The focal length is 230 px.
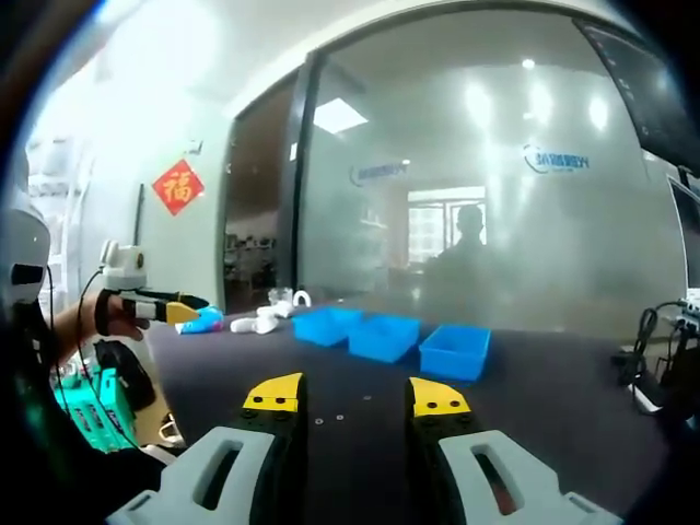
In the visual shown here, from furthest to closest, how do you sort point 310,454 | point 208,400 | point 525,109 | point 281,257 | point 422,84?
point 281,257, point 422,84, point 525,109, point 208,400, point 310,454

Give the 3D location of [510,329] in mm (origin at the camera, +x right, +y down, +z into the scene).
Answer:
(449, 181, 584)

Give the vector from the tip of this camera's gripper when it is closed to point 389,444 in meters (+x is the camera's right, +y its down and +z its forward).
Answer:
(0.020, 0.139, 0.076)

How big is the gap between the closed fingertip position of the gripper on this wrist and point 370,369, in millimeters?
304

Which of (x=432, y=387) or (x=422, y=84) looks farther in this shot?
(x=422, y=84)

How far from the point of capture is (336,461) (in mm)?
177

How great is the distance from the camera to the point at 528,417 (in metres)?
0.202

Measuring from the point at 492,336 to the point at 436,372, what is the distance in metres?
0.288

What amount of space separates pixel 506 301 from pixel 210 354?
0.782 m

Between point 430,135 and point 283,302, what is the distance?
30.16 inches

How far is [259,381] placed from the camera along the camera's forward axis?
0.328 meters

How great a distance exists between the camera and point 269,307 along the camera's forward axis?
2.445 ft

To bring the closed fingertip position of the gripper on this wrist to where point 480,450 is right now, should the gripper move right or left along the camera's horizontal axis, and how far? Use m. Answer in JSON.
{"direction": "right", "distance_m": 0.023}

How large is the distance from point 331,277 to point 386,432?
75.4 cm

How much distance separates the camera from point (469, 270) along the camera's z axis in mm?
652

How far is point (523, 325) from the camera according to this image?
55.9cm

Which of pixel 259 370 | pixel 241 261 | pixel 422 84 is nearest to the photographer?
pixel 259 370

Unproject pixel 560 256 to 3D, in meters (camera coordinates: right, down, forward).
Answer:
(0.575, -0.039, 0.489)

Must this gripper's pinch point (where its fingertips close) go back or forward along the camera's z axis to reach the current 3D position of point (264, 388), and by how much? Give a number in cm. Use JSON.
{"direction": "back", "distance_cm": 4.7}

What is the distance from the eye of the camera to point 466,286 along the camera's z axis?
66.0cm

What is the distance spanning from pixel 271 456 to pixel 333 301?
3.001 feet

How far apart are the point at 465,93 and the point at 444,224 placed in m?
0.513

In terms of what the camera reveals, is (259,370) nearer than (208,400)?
No

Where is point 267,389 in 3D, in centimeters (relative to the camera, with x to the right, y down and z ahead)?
(-3.8, 4.9, 8.0)

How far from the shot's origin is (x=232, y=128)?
4.871ft

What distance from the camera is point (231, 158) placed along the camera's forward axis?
5.029ft

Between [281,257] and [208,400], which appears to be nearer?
[208,400]
